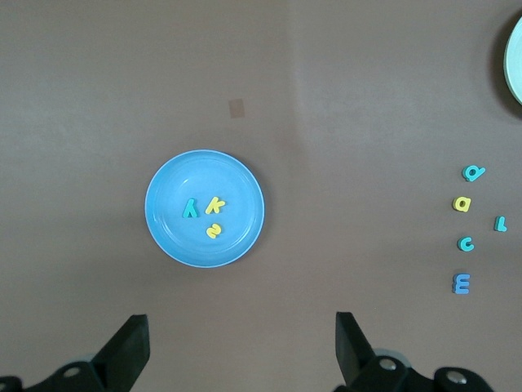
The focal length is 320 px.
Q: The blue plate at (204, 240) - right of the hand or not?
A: no
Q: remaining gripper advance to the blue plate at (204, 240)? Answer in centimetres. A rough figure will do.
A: 38 centimeters
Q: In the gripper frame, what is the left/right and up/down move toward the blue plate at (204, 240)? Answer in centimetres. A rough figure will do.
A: 9 centimeters to the left, 4 centimeters down
